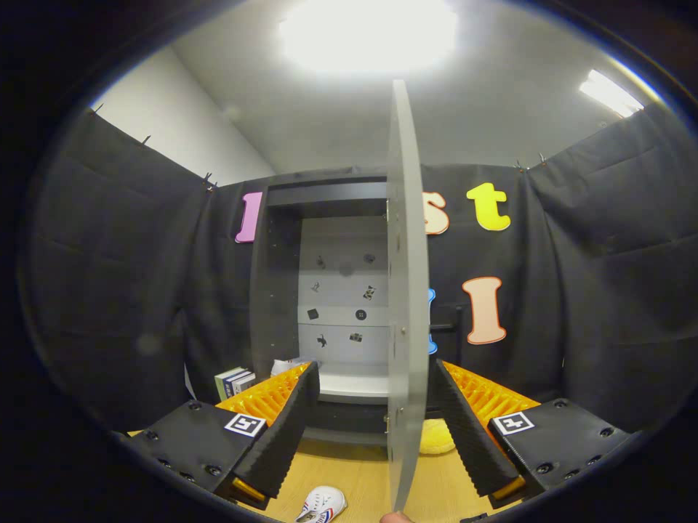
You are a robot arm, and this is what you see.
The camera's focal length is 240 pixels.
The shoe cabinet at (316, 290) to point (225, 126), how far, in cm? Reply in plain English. Around 206cm.
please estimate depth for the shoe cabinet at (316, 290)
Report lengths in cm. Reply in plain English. I'd say 84cm.
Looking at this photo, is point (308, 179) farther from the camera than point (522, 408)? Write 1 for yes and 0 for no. 1
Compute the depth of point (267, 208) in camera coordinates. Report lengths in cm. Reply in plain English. The camera is 64cm from point (267, 208).
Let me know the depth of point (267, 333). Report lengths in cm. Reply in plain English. Maybe 59cm.
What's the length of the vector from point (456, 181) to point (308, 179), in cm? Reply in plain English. Around 66cm.
